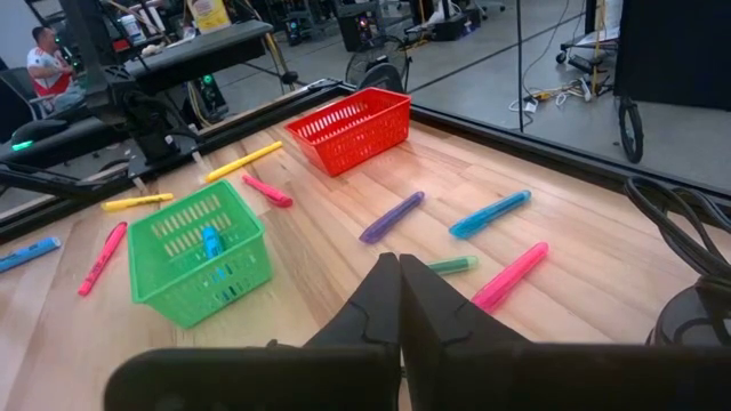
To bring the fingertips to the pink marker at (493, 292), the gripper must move 8.3 cm right, 9.3 cm down and 12.9 cm forward.
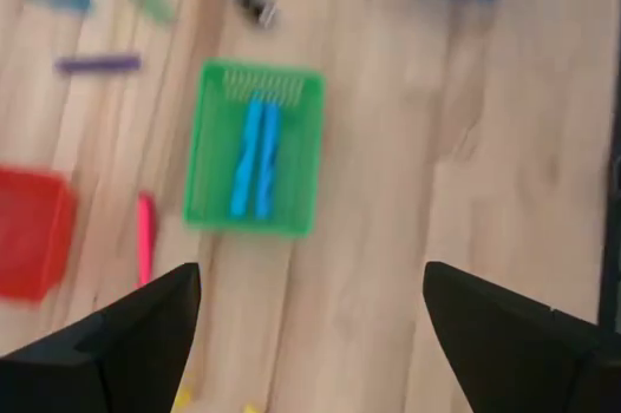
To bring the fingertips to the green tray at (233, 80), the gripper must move 5.8 cm left, 5.2 cm up and 29.5 cm forward.
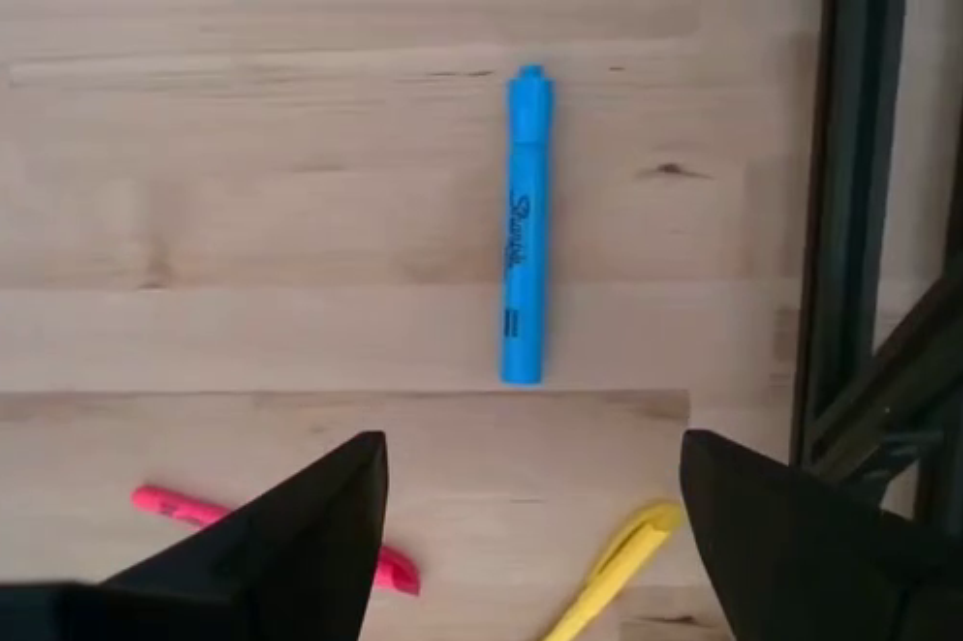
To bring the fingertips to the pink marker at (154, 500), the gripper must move 16.6 cm left, 11.0 cm down and 15.6 cm forward.
